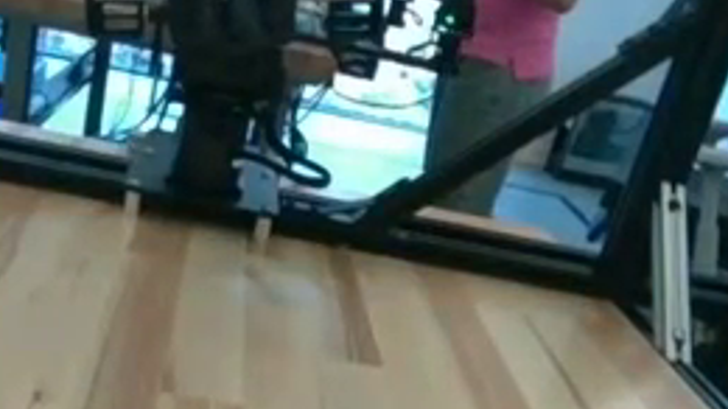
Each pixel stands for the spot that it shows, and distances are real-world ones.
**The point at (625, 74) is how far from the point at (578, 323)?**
About 19.7 cm.

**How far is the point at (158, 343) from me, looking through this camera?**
About 51.1 cm.

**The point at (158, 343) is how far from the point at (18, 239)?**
About 16.2 cm.

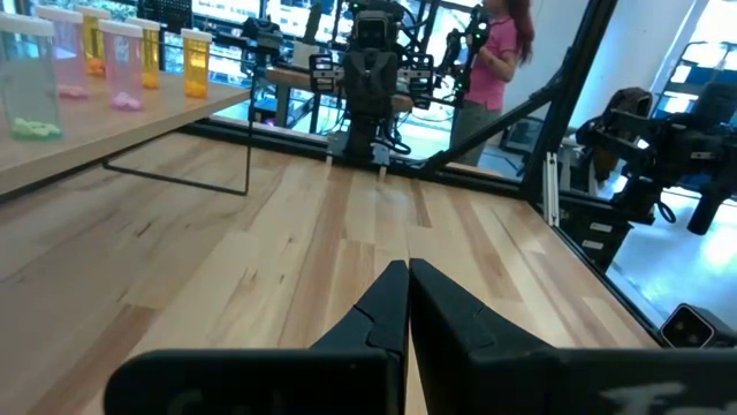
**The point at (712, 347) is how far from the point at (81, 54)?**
About 63.3 cm.

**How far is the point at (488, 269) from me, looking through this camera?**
About 48.4 cm.

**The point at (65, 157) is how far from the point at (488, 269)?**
About 43.9 cm.

